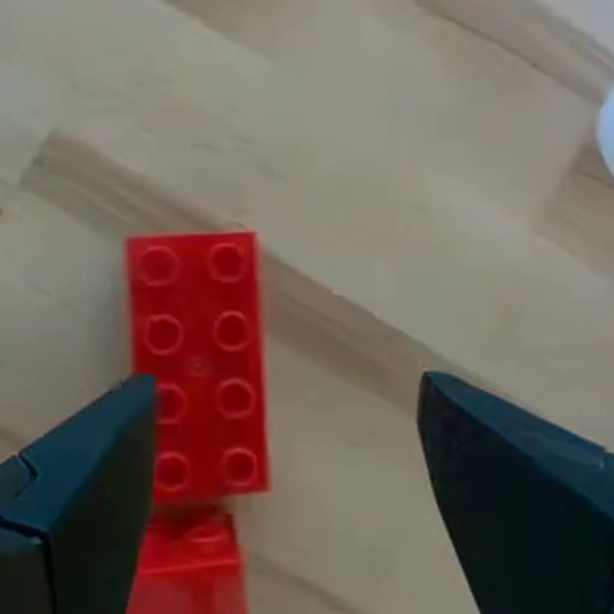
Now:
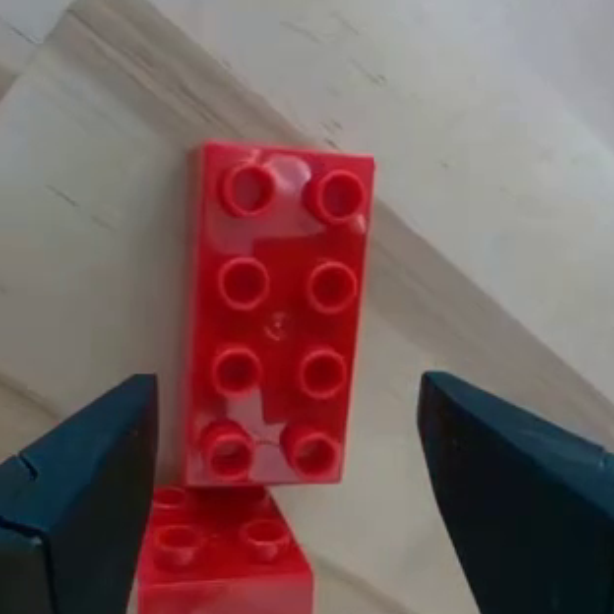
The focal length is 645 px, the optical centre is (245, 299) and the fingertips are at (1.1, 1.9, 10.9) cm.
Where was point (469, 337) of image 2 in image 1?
[382, 363]
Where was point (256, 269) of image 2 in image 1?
[171, 324]
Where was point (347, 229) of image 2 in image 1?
[238, 285]
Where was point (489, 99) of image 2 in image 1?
[364, 174]
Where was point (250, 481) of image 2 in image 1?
[189, 490]
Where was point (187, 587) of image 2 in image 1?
[143, 577]
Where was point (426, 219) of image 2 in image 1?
[326, 273]
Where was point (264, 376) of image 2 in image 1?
[189, 405]
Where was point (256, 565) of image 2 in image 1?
[196, 559]
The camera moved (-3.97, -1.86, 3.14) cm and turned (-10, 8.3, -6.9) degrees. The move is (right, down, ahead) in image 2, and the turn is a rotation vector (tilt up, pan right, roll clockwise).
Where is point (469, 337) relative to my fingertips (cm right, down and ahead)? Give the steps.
Same point in image 1: (382, 363)
Lens distortion: small
Without the rotation = (382, 363) rotated by (10, -8.3, 6.9) degrees = (285, 260)
Parallax in x = 285 - 469 = -184 px
Pixels from centre = 285 - 245 = 40 px
Depth = (focal length * move right - pixels from centre * move ahead) / parallax = (645 * (-3.97) - 40 * 3.14) / (-184) = (-2560.65 - 125.6) / (-184) = -2686.25 / (-184) = 14.6 cm
Right of the camera = (x - centre x) * depth / focal length = (469 - 245) * 14.6 / 645 = 5.1 cm
Down from the camera = (y - centre y) * depth / focal length = (337 - 299) * 14.6 / 645 = 0.9 cm
Offset = (right, down, depth) - fingertips = (5.1, 0.9, 14.6) - (1.1, 1.9, 10.9) = (4.0, -1.0, 3.7) cm
Between the fingers? no
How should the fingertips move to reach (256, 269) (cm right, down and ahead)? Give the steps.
Same point in image 1: (171, 324)
Lens distortion: small
Without the rotation = (171, 324) rotated by (10, -8.3, 6.9) degrees = (77, 195)
Parallax in x = 77 - 256 = -179 px
Pixels from centre = 77 - 245 = -168 px
Depth = (focal length * move right - pixels from centre * move ahead) / parallax = (645 * (-3.97) - (-168) * 3.14) / (-179) = (-2560.65 - (-527.52)) / (-179) = -2033.13 / (-179) = 11.4 cm
Right of the camera = (x - centre x) * depth / focal length = (256 - 245) * 11.4 / 645 = 0.2 cm
Down from the camera = (y - centre y) * depth / focal length = (269 - 299) * 11.4 / 645 = -0.5 cm
Offset = (right, down, depth) - fingertips = (0.2, -0.5, 11.4) - (1.1, 1.9, 10.9) = (-0.9, -2.4, 0.5) cm
Between the fingers? no
